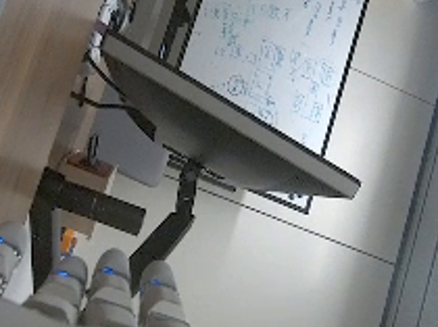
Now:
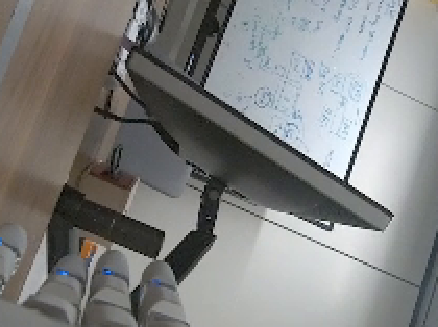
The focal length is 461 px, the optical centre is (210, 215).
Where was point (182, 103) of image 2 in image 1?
[157, 83]
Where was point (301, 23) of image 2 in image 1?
[270, 11]
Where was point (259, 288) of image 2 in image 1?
[239, 274]
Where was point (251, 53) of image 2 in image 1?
[222, 41]
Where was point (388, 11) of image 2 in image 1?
out of view
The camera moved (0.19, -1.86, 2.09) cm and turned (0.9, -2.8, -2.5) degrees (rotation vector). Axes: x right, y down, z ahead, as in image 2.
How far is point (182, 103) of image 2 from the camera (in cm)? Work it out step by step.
In image 1: (157, 83)
Lens distortion: small, but non-square pixels can throw off triangulation
Depth ≈ 54.7 cm
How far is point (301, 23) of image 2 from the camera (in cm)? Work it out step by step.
In image 1: (270, 11)
Lens distortion: small, but non-square pixels can throw off triangulation
Depth ≈ 215.5 cm
